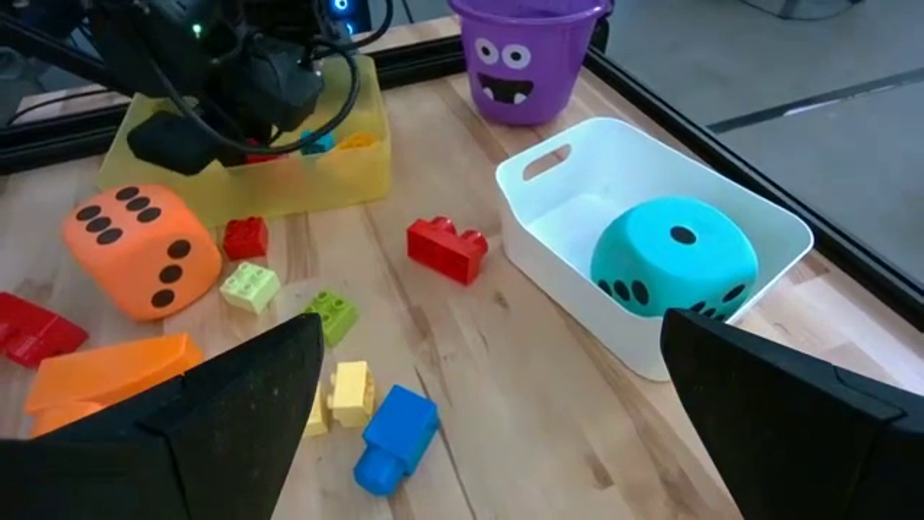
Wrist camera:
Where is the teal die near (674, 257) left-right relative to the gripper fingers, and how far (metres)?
0.123 m right
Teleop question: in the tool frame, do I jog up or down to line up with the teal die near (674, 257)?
down
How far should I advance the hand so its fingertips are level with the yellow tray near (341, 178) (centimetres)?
33.8 cm
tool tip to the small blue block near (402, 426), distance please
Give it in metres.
0.197 m
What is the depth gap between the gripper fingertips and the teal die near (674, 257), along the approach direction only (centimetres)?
17.9 cm
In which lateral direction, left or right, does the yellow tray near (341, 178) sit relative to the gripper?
left
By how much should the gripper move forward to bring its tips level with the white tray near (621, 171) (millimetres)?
338 mm
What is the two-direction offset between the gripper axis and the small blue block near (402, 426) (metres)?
0.046 m left / 0.139 m down
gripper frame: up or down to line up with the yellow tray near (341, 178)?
down
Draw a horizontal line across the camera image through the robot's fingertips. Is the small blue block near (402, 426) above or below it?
below
